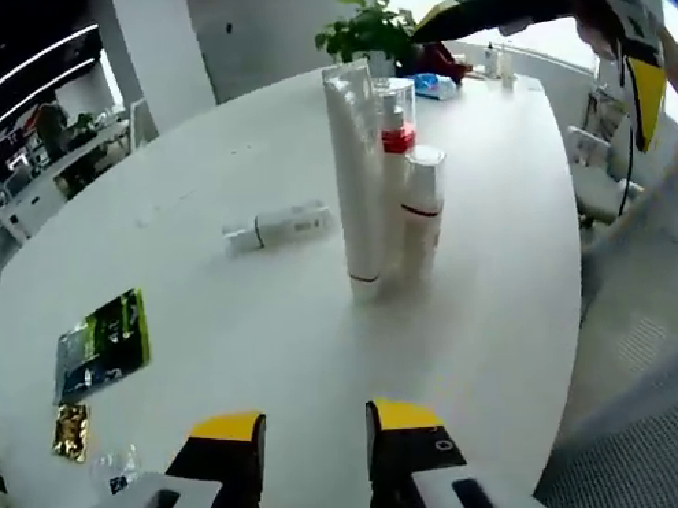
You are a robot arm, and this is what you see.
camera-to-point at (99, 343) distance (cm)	23
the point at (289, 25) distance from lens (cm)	208
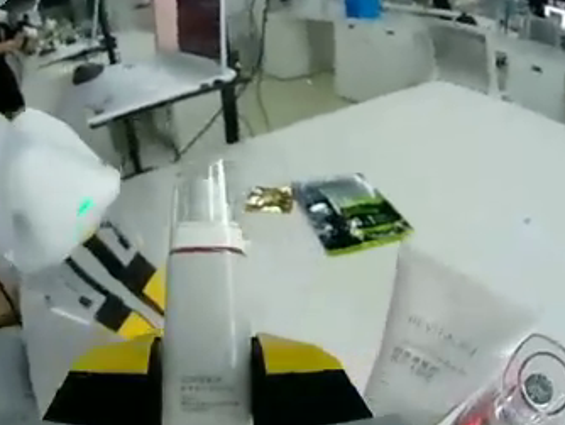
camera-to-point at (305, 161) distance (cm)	59
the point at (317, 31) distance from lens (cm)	330
